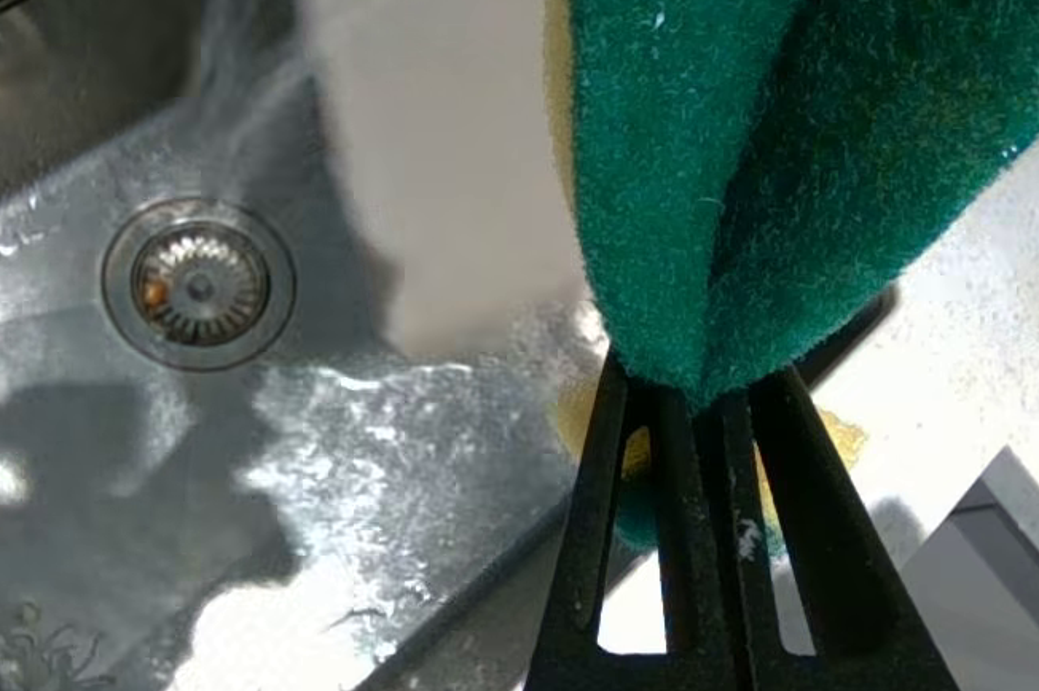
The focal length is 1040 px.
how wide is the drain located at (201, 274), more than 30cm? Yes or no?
No
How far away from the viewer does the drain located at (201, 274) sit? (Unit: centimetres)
65
